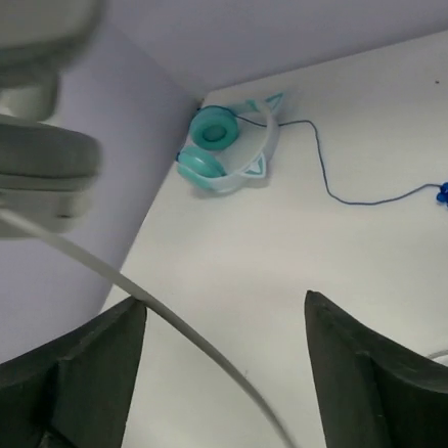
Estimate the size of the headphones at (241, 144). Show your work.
Real span ≈ 17.7 cm
Endpoints: (177, 157), (277, 138)
Apparent span = sqrt((277 - 177)^2 + (157 - 138)^2) = 102 px
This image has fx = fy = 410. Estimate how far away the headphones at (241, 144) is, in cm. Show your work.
Depth = focal length * real span / apparent span = 410 * 17.7 / 102 = 71.1 cm
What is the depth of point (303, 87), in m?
0.681
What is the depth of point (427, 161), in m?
0.458
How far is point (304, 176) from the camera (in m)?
0.585
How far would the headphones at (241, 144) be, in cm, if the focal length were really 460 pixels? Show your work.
Depth = focal length * real span / apparent span = 460 * 17.7 / 102 = 79.8 cm
